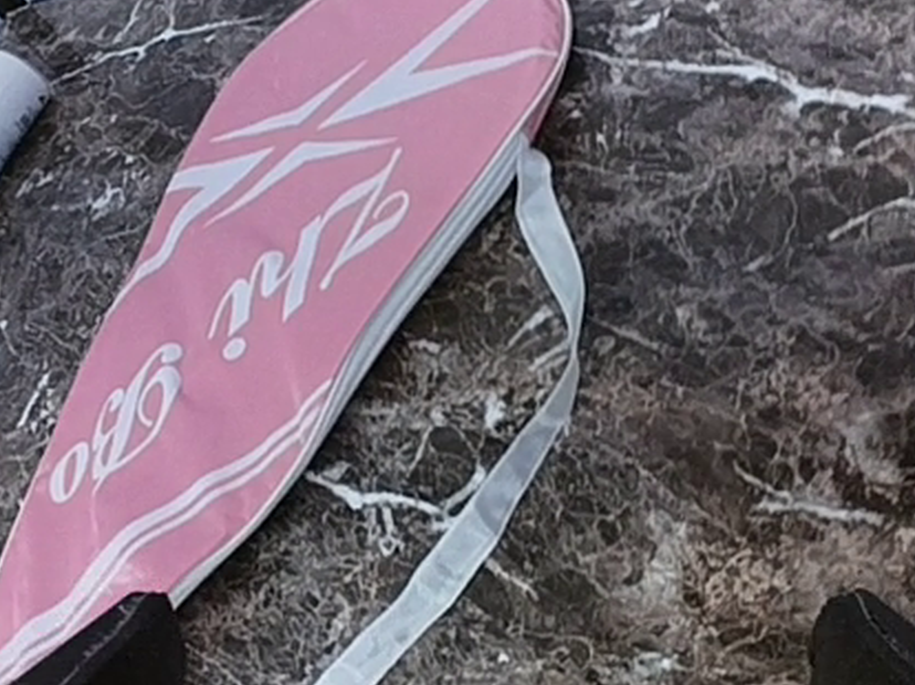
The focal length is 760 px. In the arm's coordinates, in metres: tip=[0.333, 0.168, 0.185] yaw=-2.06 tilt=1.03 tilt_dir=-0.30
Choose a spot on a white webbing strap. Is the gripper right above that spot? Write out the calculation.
White webbing strap: at (463, 549)
Where the gripper would land: (646, 663)
Offset right in the picture ≈ -0.069 m
Offset up in the picture ≈ 0.048 m
Picture right, in the arm's axes = (cos(yaw), sin(yaw)) = (cos(-2.06), sin(-2.06)) = (-0.470, -0.883)
Picture up, in the arm's axes = (-sin(yaw), cos(yaw)) = (0.883, -0.470)
Move = offset right * picture right + offset up * picture up = -0.069 * (-0.470, -0.883) + 0.048 * (0.883, -0.470) = (0.075, 0.038) m
New position = tip + move = (0.333, 0.168) + (0.075, 0.038) = (0.408, 0.206) m
Distance to move = sqrt(0.075^2 + 0.038^2) = 0.084 m
Lined up (within 0.02 m)? 0.084 >= 0.02, so no
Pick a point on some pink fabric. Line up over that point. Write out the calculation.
Pink fabric: at (361, 122)
Where the gripper would land: (646, 663)
Offset right in the picture ≈ -0.122 m
Offset up in the picture ≈ 0.260 m
Picture right, in the arm's axes = (cos(yaw), sin(yaw)) = (cos(-2.06), sin(-2.06)) = (-0.470, -0.883)
Picture up, in the arm's axes = (-sin(yaw), cos(yaw)) = (0.883, -0.470)
Move = offset right * picture right + offset up * picture up = -0.122 * (-0.470, -0.883) + 0.260 * (0.883, -0.470) = (0.287, -0.014) m
New position = tip + move = (0.333, 0.168) + (0.287, -0.014) = (0.620, 0.154) m
Distance to move = sqrt(0.287^2 + (-0.014)^2) = 0.287 m
Lined up to begin with (within 0.02 m)? 0.287 >= 0.02, so no
